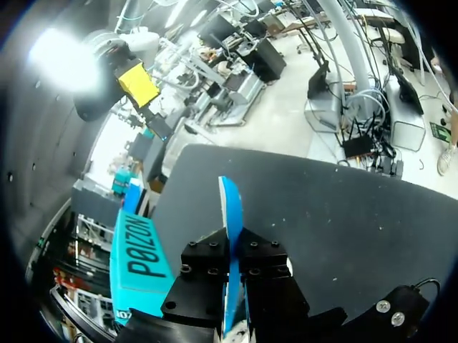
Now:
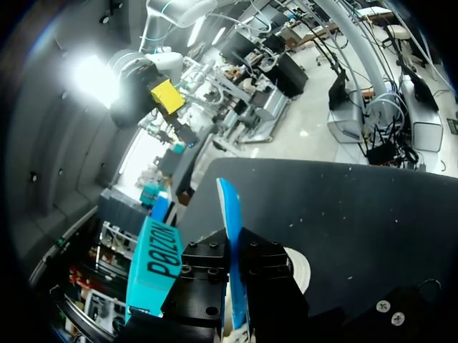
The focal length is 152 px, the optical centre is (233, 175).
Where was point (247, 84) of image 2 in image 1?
[223, 67]
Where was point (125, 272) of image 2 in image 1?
[104, 265]
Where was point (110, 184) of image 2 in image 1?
[82, 172]
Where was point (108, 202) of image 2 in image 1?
[81, 194]
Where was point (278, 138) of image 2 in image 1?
[250, 122]
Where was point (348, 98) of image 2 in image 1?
[327, 89]
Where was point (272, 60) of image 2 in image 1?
[251, 44]
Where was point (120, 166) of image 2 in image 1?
[91, 154]
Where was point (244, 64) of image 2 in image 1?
[221, 47]
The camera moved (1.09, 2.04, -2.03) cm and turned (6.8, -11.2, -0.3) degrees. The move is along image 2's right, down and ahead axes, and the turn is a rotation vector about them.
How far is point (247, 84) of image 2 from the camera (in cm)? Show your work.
In image 1: (223, 67)
Lens distortion: too large to triangulate
Estimated depth ~ 258.9 cm
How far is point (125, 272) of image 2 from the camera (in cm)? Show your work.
In image 1: (104, 265)
Lens distortion: too large to triangulate
Estimated depth ~ 218.5 cm
